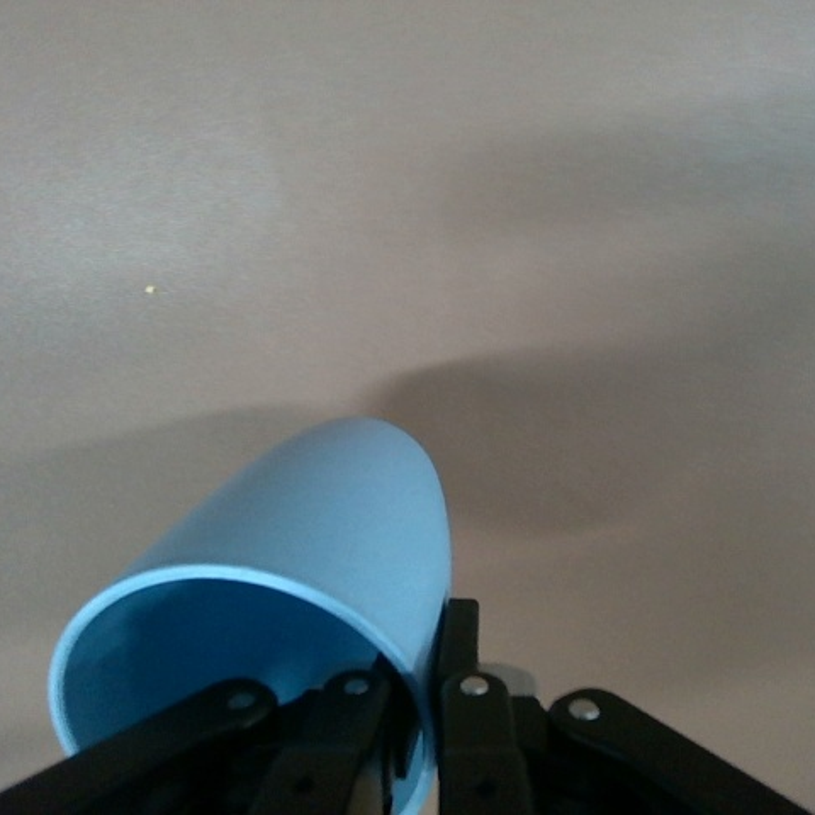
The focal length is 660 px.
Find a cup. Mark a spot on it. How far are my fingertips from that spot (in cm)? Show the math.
Where the fingertips would meet: pixel (436, 663), depth ≈ 16.4 cm
Cup: pixel (308, 569), depth ≈ 11.5 cm
Forward = object depth - fingertip depth = 11.5 - 16.4 = -4.9 cm
Right of the fingertips ≈ -1.9 cm
Down from the fingertips ≈ -3.5 cm
Distance = sqrt(forward^2 + right^2 + down^2) = sqrt((-4.9)^2 + (-1.9)^2 + (-3.5)^2) = 6.3 cm
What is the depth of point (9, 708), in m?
0.291
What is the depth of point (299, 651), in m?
0.183
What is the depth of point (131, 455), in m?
0.260
